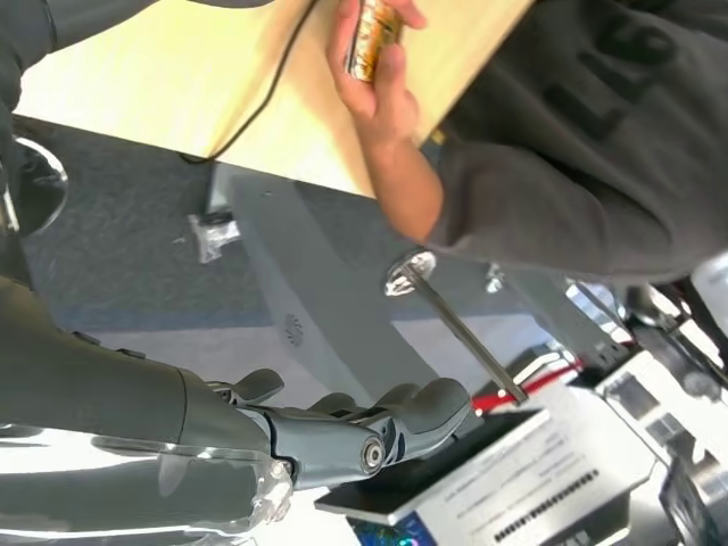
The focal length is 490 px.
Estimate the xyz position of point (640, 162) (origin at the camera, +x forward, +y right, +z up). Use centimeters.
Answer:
(57.2, 30.9, 12.4)

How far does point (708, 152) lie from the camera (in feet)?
1.85

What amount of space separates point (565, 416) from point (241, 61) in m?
5.72

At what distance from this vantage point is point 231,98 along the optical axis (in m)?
0.38

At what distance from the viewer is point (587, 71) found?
0.63m

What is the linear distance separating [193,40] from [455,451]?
90.4 cm

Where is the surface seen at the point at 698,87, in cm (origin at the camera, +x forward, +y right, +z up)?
(56.6, 36.7, 20.5)

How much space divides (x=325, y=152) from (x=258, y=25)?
0.509 feet

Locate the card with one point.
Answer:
(374, 34)

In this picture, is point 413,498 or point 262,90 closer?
point 262,90

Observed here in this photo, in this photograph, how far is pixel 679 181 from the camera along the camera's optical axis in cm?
56.3

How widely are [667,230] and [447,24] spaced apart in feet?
1.07

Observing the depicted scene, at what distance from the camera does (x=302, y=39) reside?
0.38 m

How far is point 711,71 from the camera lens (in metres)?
0.57

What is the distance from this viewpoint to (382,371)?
3.882ft

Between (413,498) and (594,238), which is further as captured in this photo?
(413,498)

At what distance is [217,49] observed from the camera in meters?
0.34
